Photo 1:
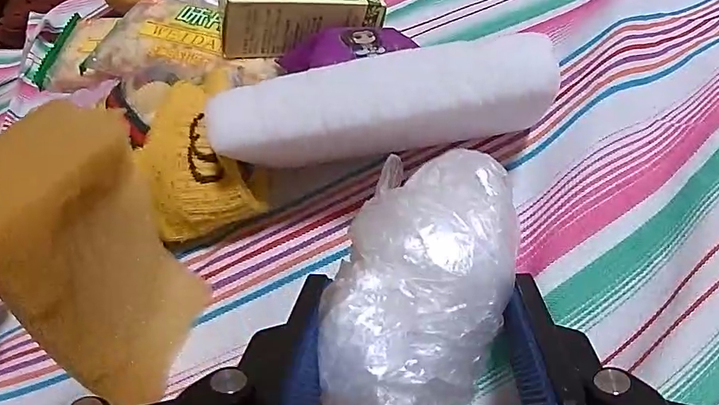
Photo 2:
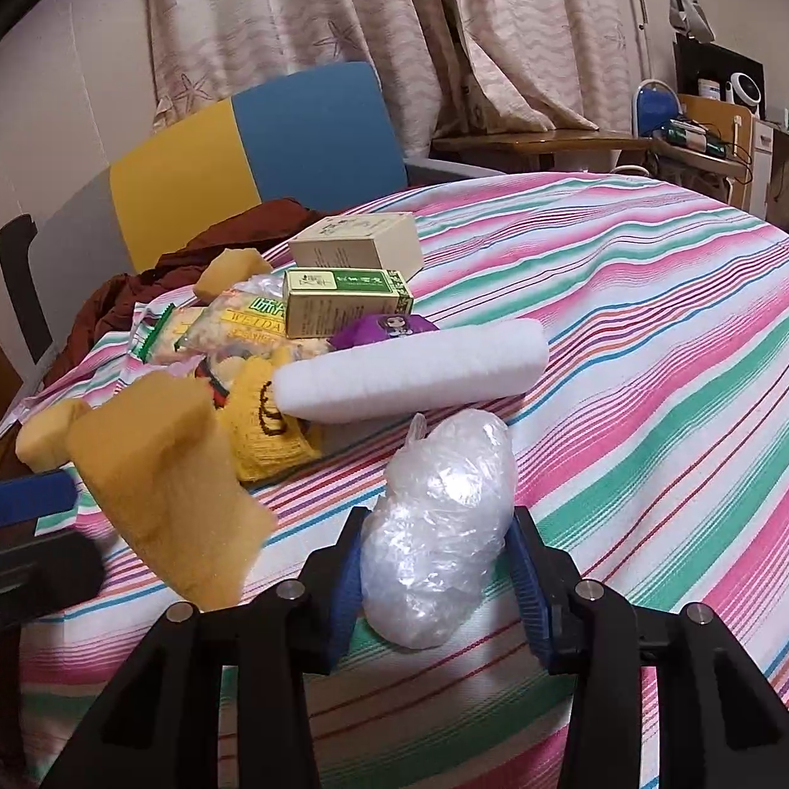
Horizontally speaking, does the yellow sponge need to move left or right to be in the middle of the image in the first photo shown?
right
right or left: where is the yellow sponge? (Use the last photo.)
left
